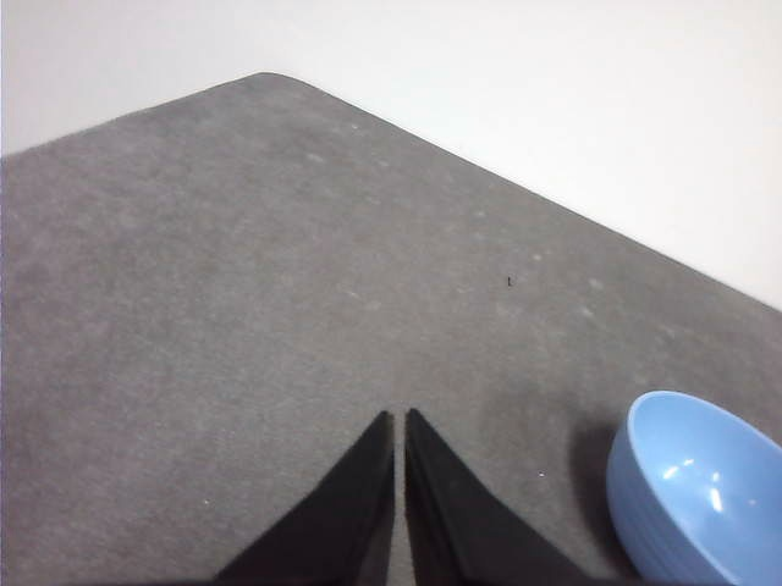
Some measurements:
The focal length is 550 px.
Q: Give me the fingertip distance to the bowl near (697, 488). (in inches)
A: 11.2 inches from the fingertips.
